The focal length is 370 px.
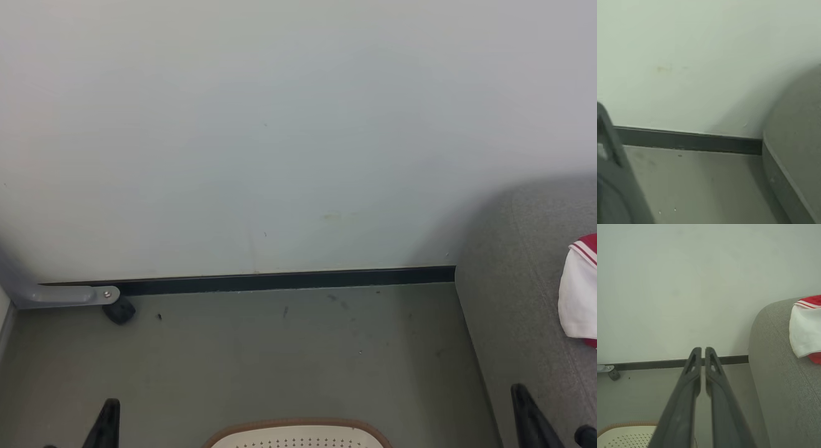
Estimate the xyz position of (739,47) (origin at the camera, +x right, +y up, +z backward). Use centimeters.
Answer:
(5.4, 12.0, -72.8)

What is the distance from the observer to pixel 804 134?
2.401 ft

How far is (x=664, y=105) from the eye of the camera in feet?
2.506

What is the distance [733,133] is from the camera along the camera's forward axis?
2.902 ft

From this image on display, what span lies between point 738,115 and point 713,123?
54mm

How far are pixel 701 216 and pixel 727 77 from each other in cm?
27.8

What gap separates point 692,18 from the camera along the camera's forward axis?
2.141 feet

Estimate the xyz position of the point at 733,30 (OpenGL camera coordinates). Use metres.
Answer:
(0.043, 0.146, -0.701)

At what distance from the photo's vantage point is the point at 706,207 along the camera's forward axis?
76.2 centimetres

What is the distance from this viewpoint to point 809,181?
70.5 cm

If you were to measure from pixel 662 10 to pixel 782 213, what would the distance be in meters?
0.489

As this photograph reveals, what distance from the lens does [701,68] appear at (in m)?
0.730

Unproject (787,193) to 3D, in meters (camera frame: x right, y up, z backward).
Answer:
(0.135, -0.149, -0.753)

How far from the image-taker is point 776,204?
0.851 metres

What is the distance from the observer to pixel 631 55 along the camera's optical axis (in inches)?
25.87
